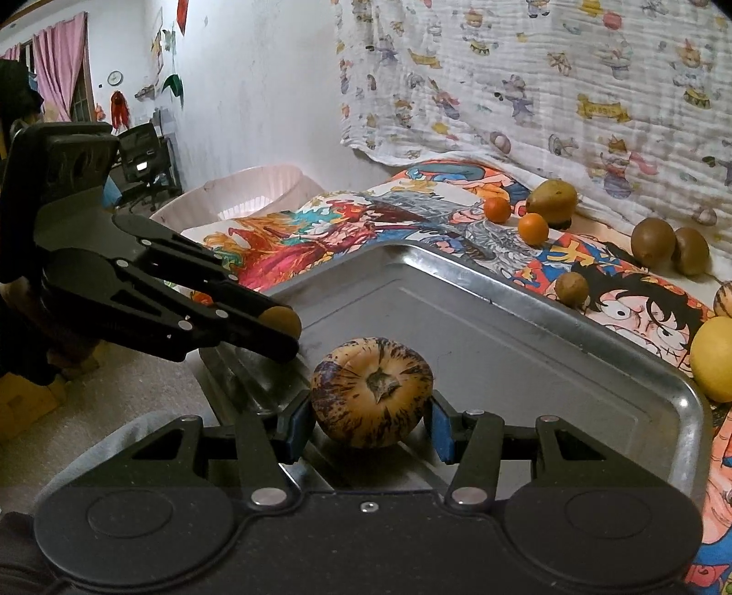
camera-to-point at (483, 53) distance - 37 cm
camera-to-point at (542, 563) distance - 4 cm
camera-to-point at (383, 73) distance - 54 cm
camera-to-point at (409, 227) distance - 34 cm
